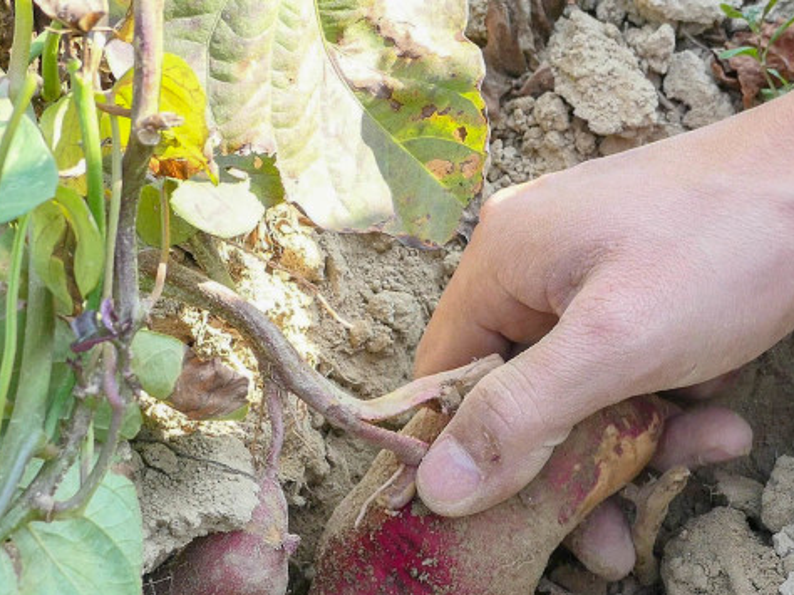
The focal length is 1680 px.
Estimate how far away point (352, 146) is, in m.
0.534
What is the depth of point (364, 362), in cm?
61.0
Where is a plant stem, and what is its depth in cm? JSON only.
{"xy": [315, 381], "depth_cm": 51.5}
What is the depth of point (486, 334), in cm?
57.7
